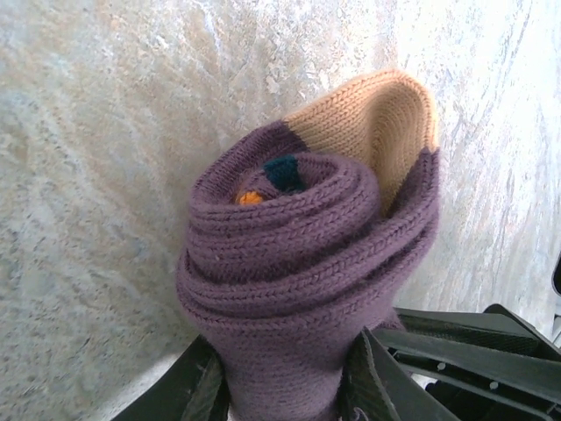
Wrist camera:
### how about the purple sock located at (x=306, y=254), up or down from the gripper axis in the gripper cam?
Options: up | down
up

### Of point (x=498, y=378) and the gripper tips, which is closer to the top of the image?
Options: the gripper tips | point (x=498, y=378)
the gripper tips

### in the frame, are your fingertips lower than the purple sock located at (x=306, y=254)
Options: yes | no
yes

